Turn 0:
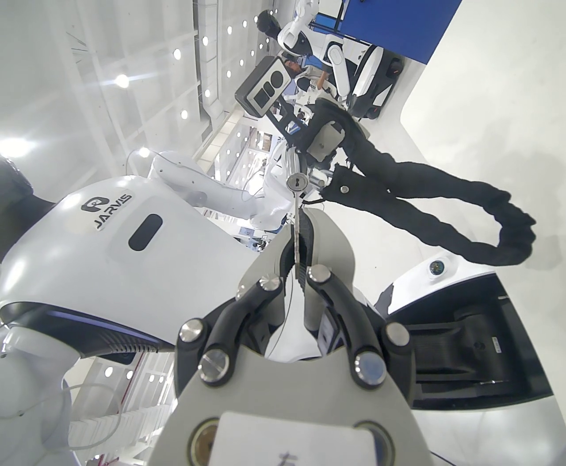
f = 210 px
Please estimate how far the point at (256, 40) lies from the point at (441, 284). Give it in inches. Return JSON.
{"result_in": 278}
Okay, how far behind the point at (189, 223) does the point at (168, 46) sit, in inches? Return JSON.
{"result_in": 123}
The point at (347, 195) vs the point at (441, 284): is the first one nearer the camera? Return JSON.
{"result": true}
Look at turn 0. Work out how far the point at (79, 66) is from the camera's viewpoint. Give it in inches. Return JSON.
{"result_in": 94}
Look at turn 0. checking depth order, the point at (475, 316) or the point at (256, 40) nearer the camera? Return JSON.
{"result": "point at (475, 316)"}
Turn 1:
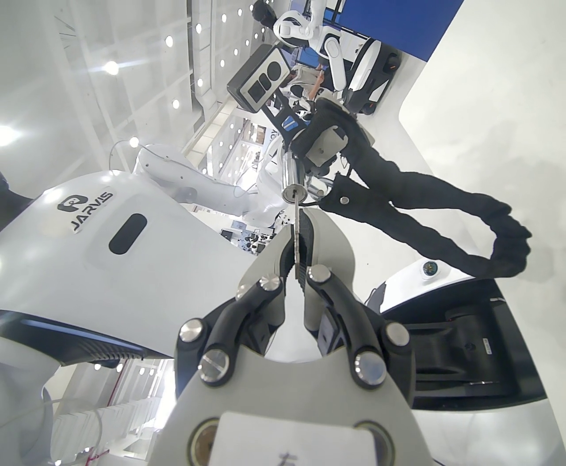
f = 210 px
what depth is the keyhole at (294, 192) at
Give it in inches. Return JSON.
{"result_in": 6}
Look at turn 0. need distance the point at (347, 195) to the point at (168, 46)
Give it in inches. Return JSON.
{"result_in": 198}
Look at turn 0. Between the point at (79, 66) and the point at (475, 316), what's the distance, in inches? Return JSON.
{"result_in": 171}
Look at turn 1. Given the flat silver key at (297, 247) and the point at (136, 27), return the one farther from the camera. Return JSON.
{"result": "point at (136, 27)"}
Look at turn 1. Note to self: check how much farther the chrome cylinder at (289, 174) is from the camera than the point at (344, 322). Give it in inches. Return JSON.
{"result_in": 4}
